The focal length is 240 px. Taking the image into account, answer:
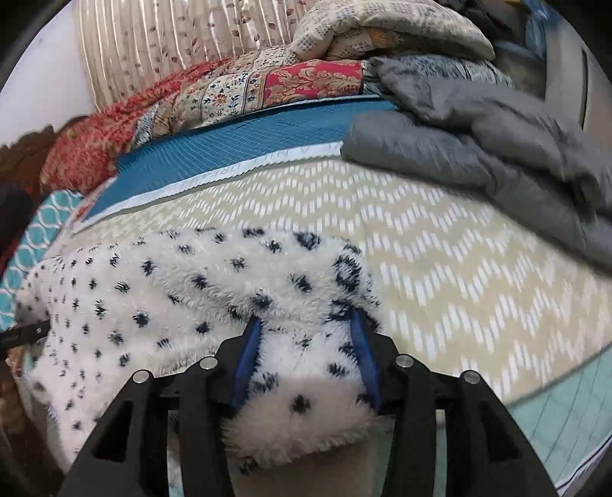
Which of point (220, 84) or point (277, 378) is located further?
point (220, 84)

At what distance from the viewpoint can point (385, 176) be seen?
0.244 meters

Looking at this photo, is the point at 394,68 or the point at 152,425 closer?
the point at 152,425

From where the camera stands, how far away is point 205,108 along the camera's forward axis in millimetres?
509

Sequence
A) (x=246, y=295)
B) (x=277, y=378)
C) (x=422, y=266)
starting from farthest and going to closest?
(x=422, y=266) > (x=246, y=295) > (x=277, y=378)

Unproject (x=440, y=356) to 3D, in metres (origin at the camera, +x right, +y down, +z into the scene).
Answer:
(0.074, 0.055, 0.109)

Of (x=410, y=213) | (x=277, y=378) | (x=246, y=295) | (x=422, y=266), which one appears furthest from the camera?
(x=410, y=213)

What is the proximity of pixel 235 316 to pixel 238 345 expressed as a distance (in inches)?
1.20

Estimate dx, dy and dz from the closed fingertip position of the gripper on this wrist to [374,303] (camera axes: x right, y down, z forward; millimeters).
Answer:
(37, -11, 1)

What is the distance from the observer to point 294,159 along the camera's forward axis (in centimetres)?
31.6

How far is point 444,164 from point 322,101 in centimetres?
43.1

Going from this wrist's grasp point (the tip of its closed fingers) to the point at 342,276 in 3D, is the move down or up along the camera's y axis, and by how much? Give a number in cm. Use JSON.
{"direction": "up", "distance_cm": 2.7}

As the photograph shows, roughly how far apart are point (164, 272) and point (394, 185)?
0.226 meters

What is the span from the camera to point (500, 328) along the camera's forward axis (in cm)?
10.5

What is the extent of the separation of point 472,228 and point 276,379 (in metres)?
0.194

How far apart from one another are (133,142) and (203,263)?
775mm

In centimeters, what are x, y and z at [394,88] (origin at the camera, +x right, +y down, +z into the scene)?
(11.3, -22.3, 23.1)

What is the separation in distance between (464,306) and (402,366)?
0.086 meters

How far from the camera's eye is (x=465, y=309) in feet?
0.405

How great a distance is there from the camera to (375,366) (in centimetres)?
7.6

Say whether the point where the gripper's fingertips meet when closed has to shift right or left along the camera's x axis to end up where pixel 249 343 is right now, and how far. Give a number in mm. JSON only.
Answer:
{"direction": "left", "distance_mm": 25}

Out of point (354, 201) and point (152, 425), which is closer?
point (152, 425)

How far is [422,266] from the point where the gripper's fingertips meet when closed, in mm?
92

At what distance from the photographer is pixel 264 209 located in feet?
0.811

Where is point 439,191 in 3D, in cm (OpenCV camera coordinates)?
(13.7, -7.0, 21.0)

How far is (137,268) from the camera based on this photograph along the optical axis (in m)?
0.112

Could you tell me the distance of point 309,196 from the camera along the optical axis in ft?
0.805
